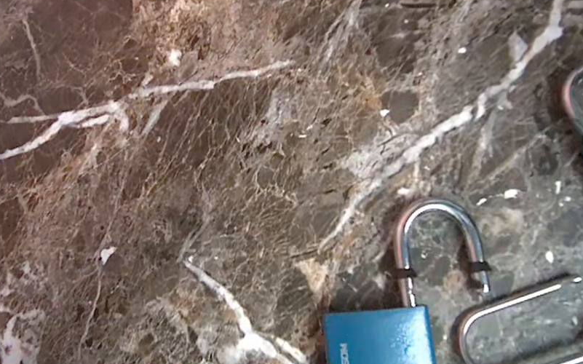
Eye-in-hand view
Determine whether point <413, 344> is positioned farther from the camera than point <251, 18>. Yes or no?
No.

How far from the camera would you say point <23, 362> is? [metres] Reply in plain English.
The distance from the camera to point <23, 362> is 0.232 m.

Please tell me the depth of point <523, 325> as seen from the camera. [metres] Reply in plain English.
From the viewpoint of this photo, point <523, 325> is 0.221 m away.

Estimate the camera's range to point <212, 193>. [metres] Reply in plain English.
Along the camera's viewing axis, point <212, 193> is 0.240 m out.

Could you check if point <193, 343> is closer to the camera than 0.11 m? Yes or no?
No.

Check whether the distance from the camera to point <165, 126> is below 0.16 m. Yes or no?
No.

